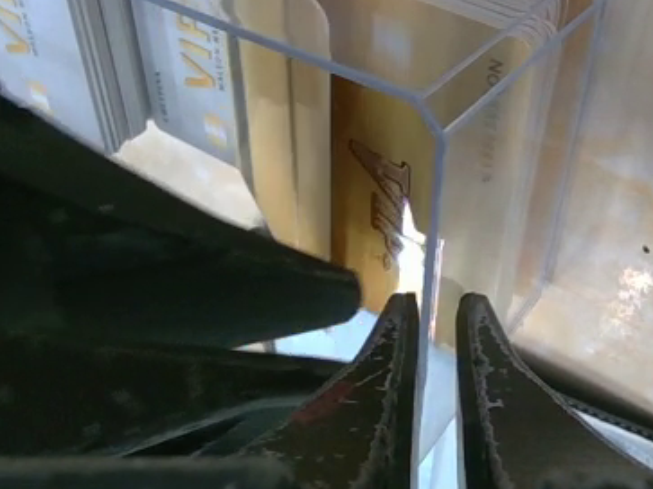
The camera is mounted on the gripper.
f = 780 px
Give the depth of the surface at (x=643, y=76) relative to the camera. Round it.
Close to 15 cm.

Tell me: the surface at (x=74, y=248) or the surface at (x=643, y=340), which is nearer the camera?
The surface at (x=74, y=248) is closer.

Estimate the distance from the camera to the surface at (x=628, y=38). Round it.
I'd estimate 14 cm.

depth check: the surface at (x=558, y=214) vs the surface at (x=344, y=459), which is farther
The surface at (x=558, y=214) is the more distant one.

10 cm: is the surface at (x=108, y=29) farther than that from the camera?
Yes.

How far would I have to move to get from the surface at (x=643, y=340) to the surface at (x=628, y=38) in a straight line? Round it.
Roughly 8 cm in a straight line.

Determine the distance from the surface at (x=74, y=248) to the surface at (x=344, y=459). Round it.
7 cm

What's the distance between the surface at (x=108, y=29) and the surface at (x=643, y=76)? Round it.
Around 15 cm, point to point.

